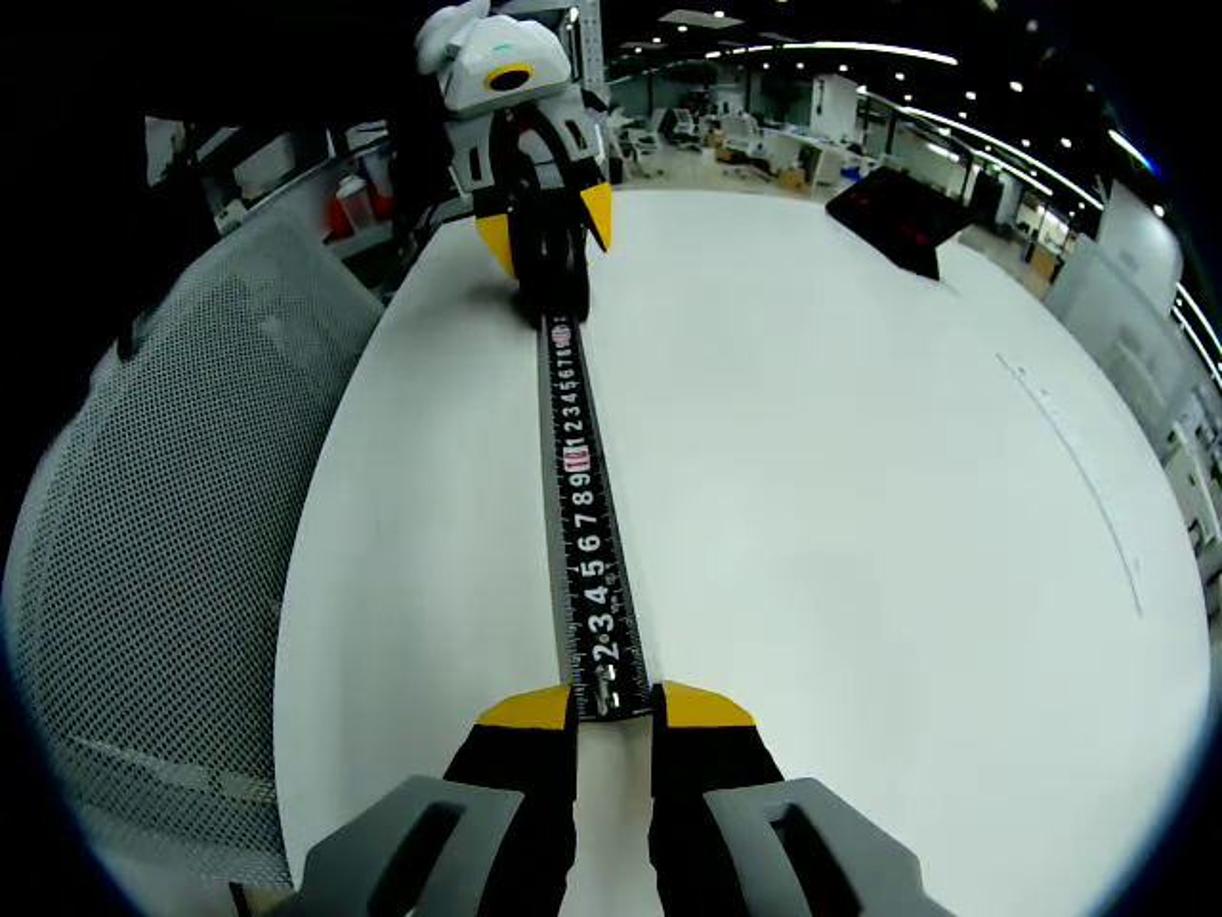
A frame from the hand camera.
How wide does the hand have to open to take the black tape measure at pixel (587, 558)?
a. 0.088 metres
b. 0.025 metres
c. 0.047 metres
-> b. 0.025 metres
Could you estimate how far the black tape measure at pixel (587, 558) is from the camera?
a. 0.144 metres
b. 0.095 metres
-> a. 0.144 metres
